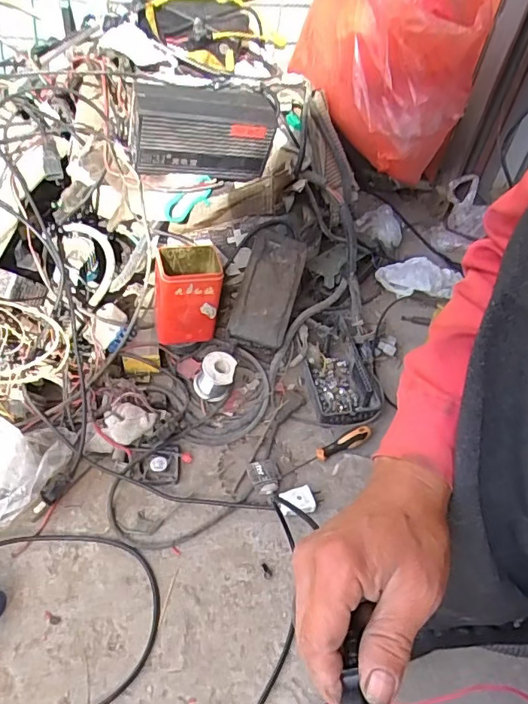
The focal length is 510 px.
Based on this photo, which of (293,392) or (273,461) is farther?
(293,392)

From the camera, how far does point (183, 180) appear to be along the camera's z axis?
0.742 m

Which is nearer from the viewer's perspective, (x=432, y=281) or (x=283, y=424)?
(x=283, y=424)

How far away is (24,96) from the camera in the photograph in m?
0.760

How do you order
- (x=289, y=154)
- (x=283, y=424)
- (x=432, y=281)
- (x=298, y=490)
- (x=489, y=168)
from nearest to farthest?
(x=298, y=490)
(x=283, y=424)
(x=289, y=154)
(x=432, y=281)
(x=489, y=168)

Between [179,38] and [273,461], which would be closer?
[273,461]

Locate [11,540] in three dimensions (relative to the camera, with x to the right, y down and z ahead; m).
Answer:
(-0.292, 0.218, 0.594)

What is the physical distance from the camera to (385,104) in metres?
0.772

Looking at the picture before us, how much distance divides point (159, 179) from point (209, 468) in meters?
0.415

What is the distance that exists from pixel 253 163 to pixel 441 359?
49.8cm

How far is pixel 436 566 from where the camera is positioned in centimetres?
29.3

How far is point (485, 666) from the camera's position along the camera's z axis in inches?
21.01

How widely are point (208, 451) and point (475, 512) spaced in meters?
0.424

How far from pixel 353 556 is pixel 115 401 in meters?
0.506

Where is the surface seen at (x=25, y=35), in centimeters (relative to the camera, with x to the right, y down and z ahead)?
(-38.2, -50.6, 82.1)

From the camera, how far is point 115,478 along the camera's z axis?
0.657m

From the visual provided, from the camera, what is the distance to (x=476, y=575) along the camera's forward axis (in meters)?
0.378

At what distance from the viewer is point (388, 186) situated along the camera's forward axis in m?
1.143

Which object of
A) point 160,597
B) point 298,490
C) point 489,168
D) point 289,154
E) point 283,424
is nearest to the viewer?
point 160,597

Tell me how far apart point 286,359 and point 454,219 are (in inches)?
19.48

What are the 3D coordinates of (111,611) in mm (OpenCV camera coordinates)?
(-165, 281, 554)

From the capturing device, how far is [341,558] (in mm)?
286

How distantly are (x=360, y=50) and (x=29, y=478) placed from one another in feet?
2.493
